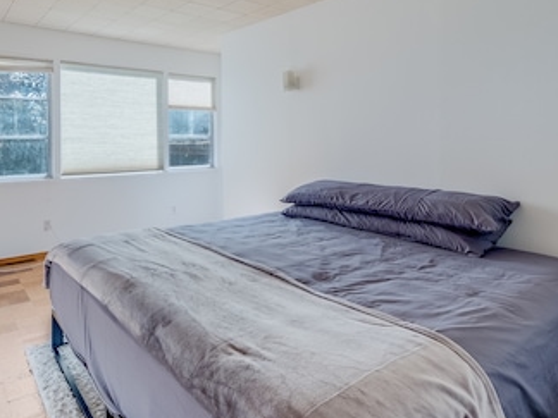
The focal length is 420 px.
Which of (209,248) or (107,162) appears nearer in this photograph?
(209,248)

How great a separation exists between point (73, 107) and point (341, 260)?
12.1ft

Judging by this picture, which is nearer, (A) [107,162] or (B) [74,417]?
(B) [74,417]

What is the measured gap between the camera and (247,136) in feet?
14.9

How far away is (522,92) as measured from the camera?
279 centimetres

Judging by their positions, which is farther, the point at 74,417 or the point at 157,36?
the point at 157,36

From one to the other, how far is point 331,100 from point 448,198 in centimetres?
144

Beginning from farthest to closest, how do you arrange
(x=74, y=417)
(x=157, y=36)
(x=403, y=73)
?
(x=157, y=36)
(x=403, y=73)
(x=74, y=417)

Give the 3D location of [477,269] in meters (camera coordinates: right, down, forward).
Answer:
(0.90, 0.27, 2.25)

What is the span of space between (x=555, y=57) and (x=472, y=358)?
81.7 inches

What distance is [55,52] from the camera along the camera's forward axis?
163 inches

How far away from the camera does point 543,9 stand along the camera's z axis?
266 cm

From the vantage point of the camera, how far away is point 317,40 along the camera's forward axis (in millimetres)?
3789

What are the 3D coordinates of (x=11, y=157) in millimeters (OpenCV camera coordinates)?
(-2879, -553, 4026)

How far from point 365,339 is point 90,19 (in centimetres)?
404

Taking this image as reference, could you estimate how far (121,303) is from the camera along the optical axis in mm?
1568

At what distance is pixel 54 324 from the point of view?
240 centimetres

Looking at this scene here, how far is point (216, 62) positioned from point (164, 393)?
5.21 m

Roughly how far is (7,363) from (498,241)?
3064 mm

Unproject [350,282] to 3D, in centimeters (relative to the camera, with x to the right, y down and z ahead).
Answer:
(28, 31, 192)

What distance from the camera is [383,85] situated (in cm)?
340

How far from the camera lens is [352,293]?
180 cm

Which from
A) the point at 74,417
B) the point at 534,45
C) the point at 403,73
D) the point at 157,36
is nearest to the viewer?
the point at 74,417
